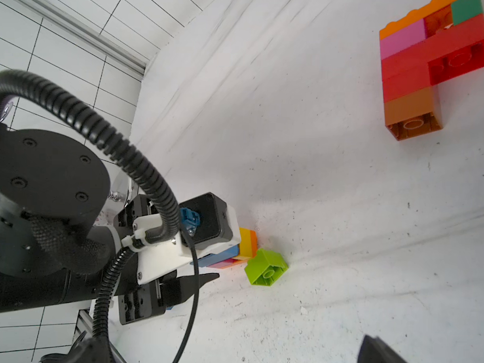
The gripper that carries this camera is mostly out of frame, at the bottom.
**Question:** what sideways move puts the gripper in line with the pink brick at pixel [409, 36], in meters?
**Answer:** Just about 0.139 meters to the right.

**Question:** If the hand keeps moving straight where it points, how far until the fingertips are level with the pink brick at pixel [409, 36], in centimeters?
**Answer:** Roughly 18.1 centimeters ahead of the tips.

